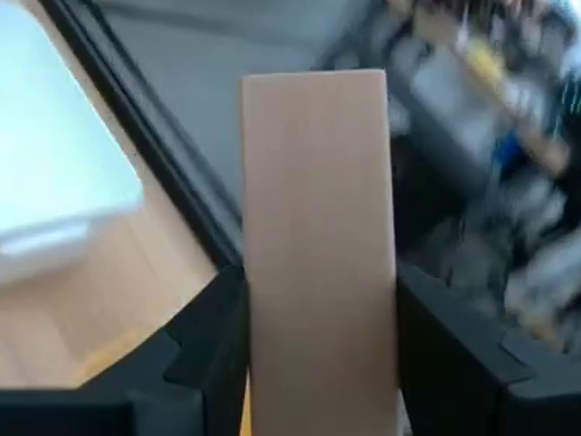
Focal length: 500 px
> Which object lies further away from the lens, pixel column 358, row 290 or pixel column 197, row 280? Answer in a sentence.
Pixel column 197, row 280 is further away.
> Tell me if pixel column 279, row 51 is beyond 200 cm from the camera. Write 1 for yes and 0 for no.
1
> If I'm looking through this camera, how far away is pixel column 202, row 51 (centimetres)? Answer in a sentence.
Its depth is about 246 cm.
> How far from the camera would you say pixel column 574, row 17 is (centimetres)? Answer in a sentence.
Its depth is about 257 cm.
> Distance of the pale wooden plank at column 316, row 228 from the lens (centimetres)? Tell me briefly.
Roughly 10 cm.
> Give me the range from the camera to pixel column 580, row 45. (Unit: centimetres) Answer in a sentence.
The camera is 257 cm from pixel column 580, row 45.
